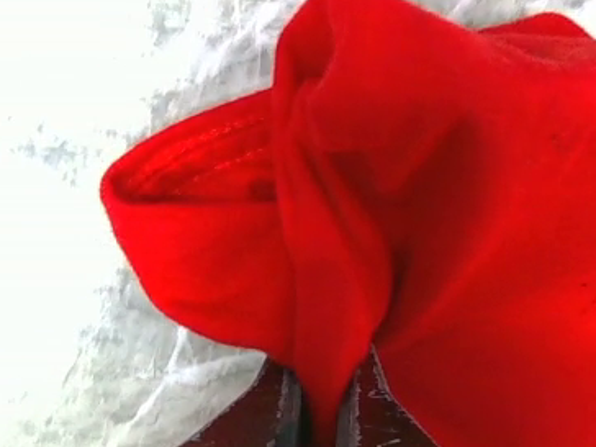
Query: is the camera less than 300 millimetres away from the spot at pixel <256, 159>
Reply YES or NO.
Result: YES
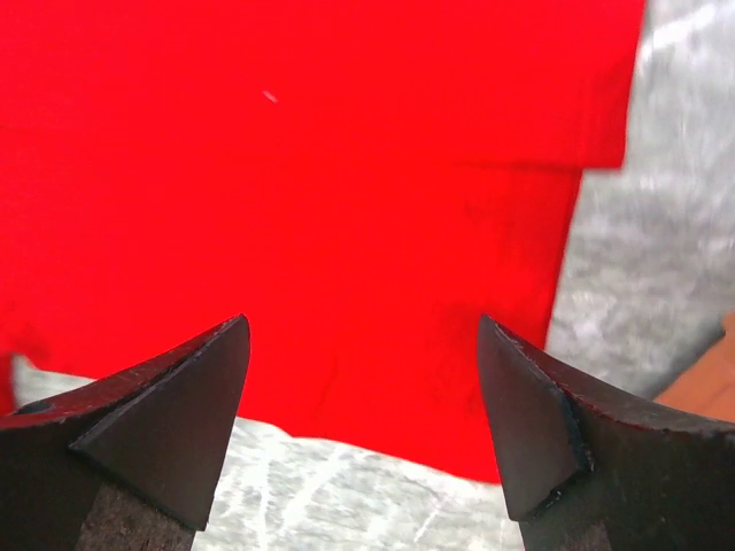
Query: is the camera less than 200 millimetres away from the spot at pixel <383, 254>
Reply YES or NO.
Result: NO
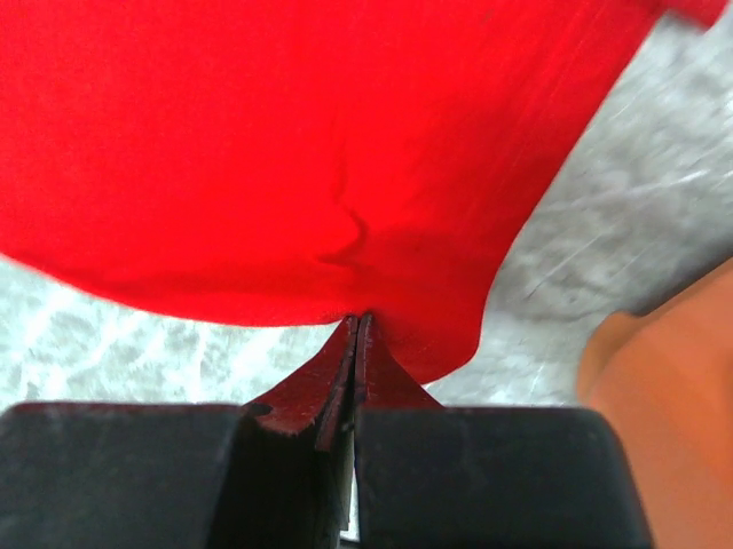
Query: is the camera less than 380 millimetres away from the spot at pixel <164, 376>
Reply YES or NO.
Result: YES
